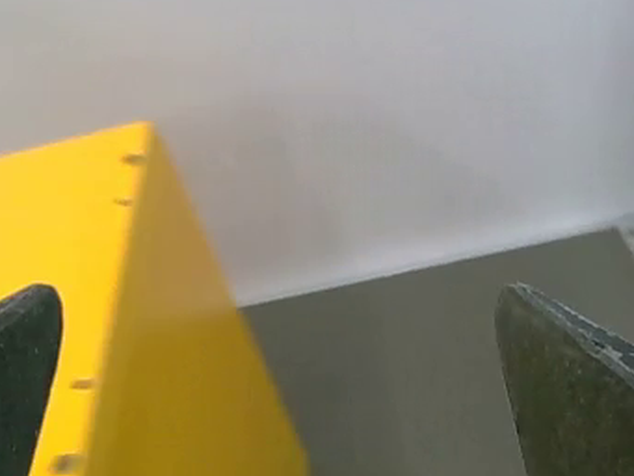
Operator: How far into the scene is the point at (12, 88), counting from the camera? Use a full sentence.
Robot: The distance from the camera to the point at (12, 88) is 603 mm.
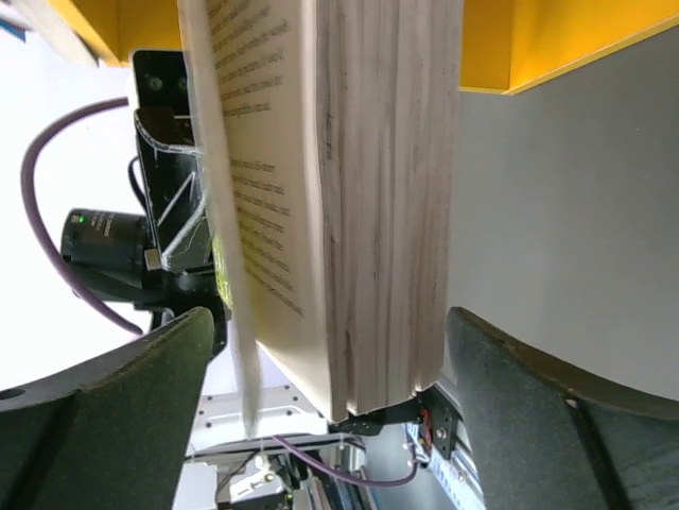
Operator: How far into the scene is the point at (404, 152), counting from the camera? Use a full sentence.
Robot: The distance from the camera to the point at (404, 152) is 101 mm.
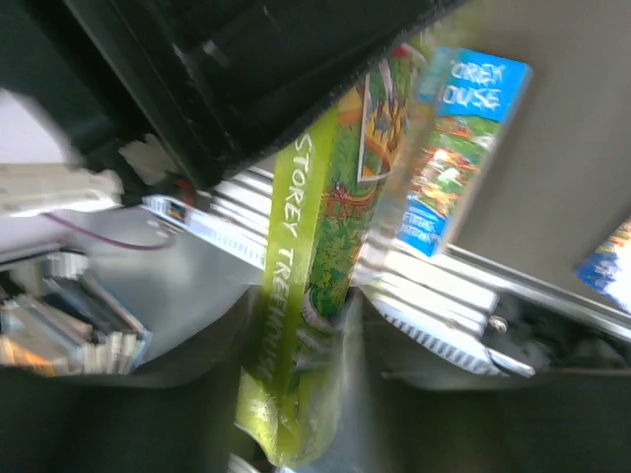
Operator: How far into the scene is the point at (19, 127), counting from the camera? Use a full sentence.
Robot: The distance from the camera to the point at (19, 127) is 693 mm.
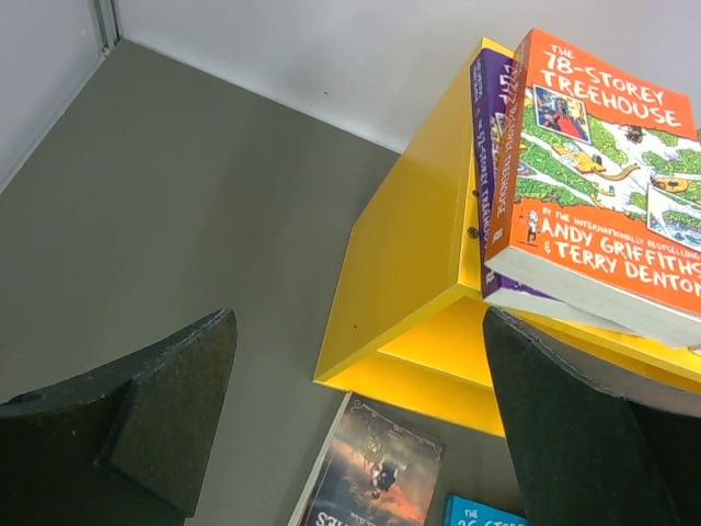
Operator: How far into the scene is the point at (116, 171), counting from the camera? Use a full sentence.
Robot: The distance from the camera to the point at (116, 171) is 571 mm.
